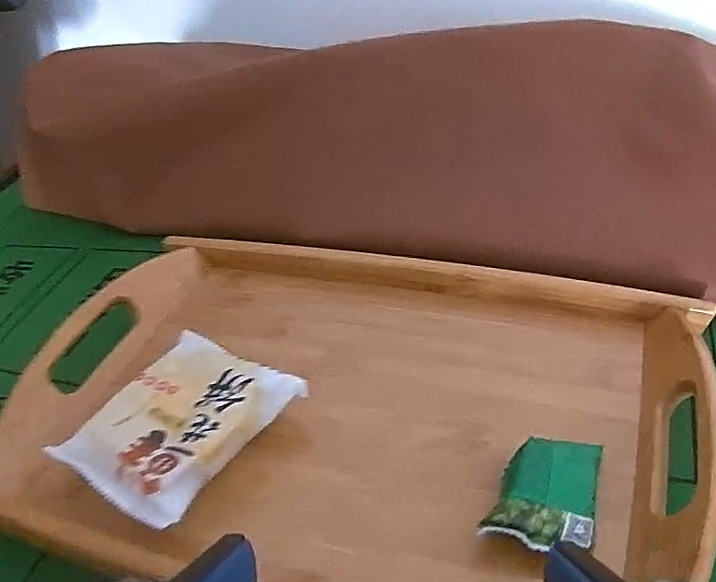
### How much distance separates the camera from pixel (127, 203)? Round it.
About 57 cm from the camera.

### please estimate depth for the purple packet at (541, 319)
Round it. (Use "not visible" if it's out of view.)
not visible

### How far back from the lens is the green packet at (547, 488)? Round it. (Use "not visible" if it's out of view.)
About 28 cm.

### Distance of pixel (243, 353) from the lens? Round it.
Roughly 41 cm.

